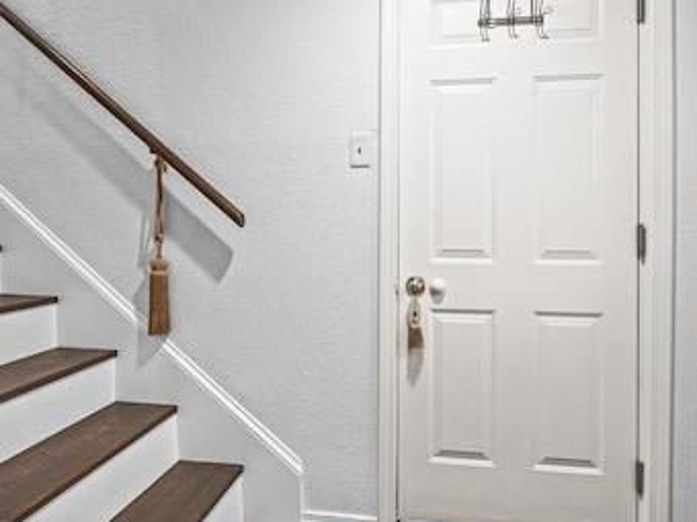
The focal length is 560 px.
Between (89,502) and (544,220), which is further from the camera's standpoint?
(544,220)

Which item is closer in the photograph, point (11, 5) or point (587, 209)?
point (587, 209)

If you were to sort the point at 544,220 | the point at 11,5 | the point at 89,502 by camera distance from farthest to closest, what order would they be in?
the point at 11,5 → the point at 544,220 → the point at 89,502

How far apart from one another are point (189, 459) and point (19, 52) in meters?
1.68

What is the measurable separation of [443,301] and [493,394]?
0.35m

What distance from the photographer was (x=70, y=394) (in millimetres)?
1842

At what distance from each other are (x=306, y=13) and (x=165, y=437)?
1.54m

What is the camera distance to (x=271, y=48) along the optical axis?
1.96m

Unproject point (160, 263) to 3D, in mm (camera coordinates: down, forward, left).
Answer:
(0, 2013, 651)

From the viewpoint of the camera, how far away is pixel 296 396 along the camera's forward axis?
204cm

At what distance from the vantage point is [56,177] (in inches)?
85.9

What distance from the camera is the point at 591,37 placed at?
1.76 m

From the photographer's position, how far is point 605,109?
5.80 ft

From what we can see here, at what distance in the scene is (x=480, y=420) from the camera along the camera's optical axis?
194 cm

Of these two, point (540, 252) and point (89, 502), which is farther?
point (540, 252)

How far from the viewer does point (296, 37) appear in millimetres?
1940

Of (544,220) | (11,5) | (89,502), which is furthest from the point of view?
(11,5)

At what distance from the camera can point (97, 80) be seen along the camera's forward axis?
2110 millimetres

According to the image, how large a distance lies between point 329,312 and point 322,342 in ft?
0.36

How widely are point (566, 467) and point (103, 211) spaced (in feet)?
6.17

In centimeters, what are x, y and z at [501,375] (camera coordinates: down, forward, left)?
(38, 191, -52)

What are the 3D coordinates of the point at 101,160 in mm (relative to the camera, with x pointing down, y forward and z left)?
(-383, 2138, 920)

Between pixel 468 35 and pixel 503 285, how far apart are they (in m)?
0.86
